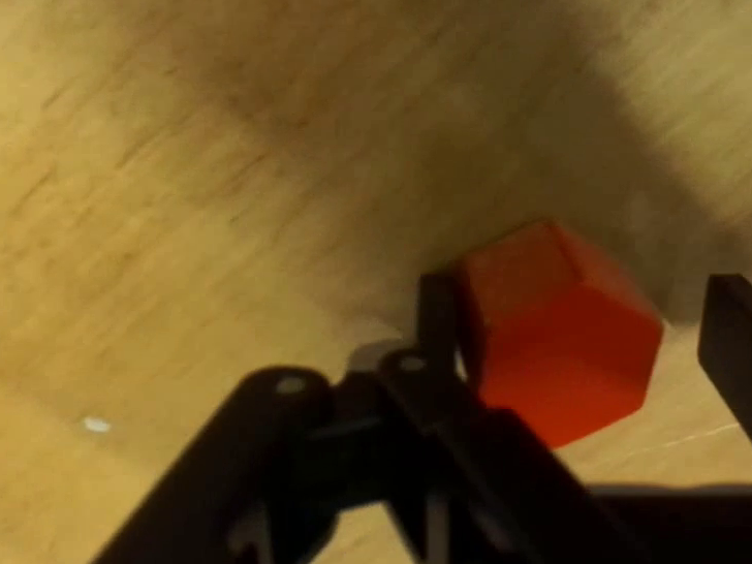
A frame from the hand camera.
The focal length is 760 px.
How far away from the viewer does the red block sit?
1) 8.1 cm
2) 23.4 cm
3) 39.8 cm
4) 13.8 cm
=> 4) 13.8 cm
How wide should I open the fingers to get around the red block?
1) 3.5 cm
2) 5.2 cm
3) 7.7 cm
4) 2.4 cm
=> 1) 3.5 cm
